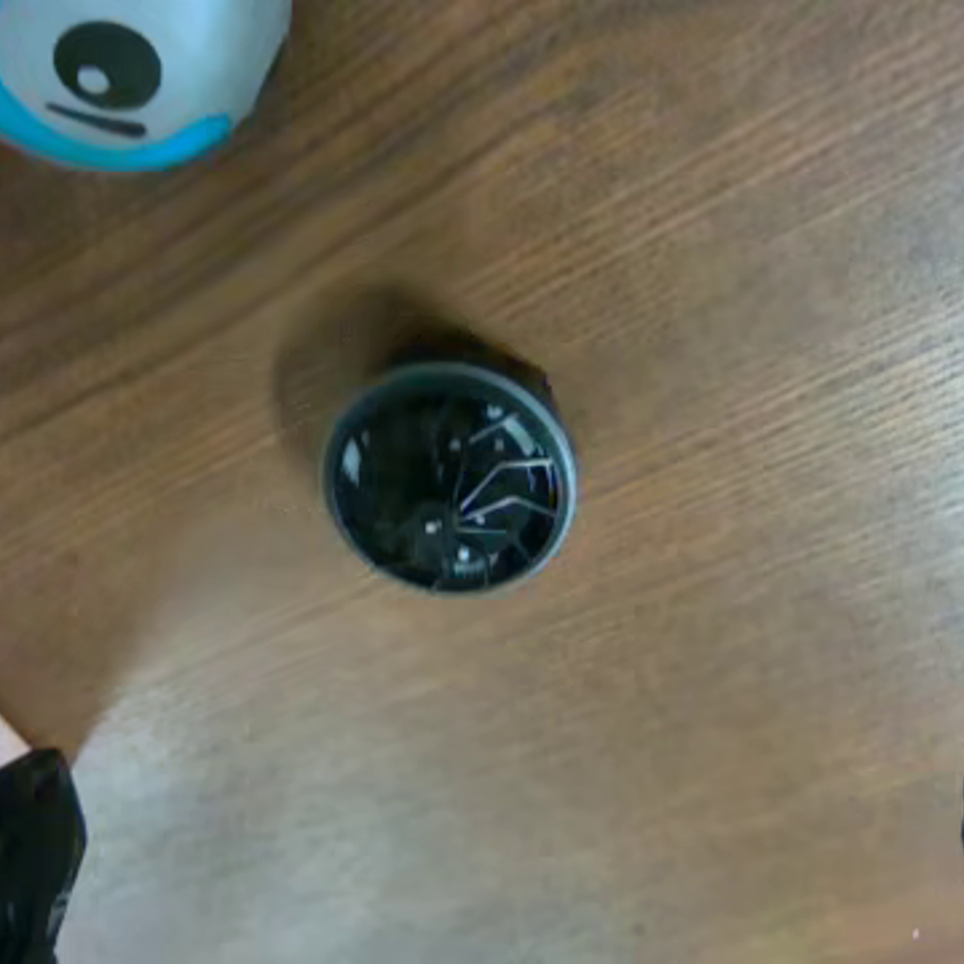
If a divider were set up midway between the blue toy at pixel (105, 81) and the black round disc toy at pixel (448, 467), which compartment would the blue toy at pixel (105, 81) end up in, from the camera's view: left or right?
Left.
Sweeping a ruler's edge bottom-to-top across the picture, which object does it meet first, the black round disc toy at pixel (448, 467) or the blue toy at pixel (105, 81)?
The black round disc toy.
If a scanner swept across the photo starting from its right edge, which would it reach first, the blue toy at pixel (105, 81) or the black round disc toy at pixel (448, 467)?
The black round disc toy.
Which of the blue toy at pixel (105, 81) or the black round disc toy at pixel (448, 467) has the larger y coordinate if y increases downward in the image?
The black round disc toy.
